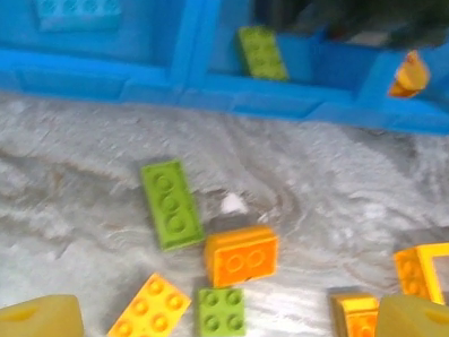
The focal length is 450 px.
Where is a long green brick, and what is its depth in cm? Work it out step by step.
Position in the image: (170, 204)
Endpoints: (159, 162), (183, 245)
Apparent size = sqrt((183 - 159)**2 + (245 - 162)**2) = 86 px
Real size ~ 6.4 cm
Distance from the camera = focal length * real size / apparent size = 450 * 6.4 / 86 = 33.5 cm
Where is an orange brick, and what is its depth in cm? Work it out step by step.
Position in the image: (240, 257)
Endpoints: (205, 262), (278, 248)
Apparent size = sqrt((278 - 205)**2 + (262 - 248)**2) = 74 px
Real size ~ 5.3 cm
Distance from the camera = focal length * real size / apparent size = 450 * 5.3 / 74 = 32.2 cm
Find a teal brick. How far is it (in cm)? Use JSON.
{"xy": [78, 3], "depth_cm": 35.1}
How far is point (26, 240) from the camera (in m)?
0.295
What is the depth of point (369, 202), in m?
0.394
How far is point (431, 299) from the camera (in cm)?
33.9
